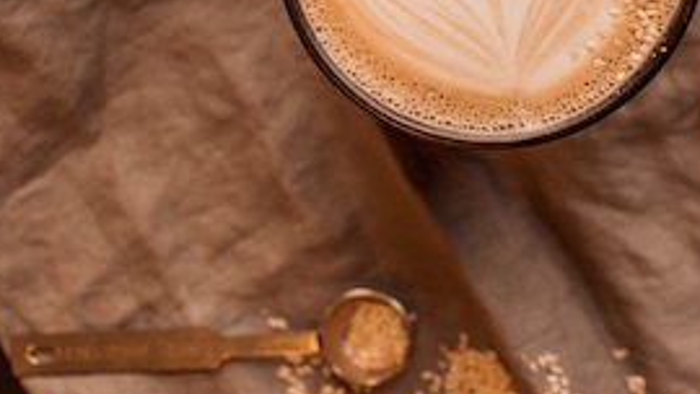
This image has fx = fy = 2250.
The maximum extent of the gold spoon at pixel (x=335, y=338) is roughly 10.2 centimeters.
The gold spoon at pixel (x=335, y=338) has a depth from the camera of 57.4 centimeters.
